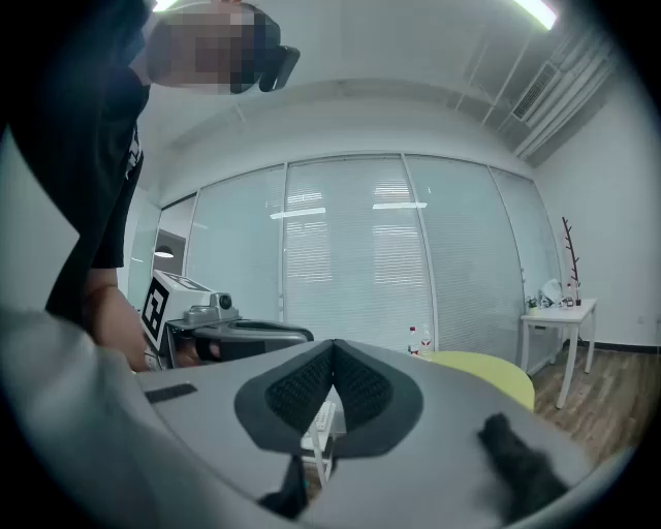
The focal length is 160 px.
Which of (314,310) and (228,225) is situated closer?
(314,310)

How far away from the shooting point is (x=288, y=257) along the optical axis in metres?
1.21

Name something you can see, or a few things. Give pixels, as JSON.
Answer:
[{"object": "white side table", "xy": [558, 320]}, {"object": "bare branch", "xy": [574, 258]}]

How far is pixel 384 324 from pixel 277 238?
107.8 cm

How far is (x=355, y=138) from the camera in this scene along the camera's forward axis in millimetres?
1359

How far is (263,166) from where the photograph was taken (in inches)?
55.29

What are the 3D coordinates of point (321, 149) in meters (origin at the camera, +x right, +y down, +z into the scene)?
(-0.109, -1.169, 1.368)

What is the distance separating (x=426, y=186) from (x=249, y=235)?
165.0 cm

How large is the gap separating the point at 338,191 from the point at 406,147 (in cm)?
91.3

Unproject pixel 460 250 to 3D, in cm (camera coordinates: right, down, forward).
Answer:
(105.6, -11.6, 107.6)

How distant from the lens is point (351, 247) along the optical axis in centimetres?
117.1

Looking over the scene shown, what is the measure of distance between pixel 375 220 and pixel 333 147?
0.92 m

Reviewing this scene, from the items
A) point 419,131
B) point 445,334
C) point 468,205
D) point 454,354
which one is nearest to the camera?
point 454,354

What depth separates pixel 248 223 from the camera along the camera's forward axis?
1302mm

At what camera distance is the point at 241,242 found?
1275 mm

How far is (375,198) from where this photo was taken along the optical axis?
122.3 cm

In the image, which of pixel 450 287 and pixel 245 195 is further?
pixel 245 195

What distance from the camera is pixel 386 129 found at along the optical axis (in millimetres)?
1353
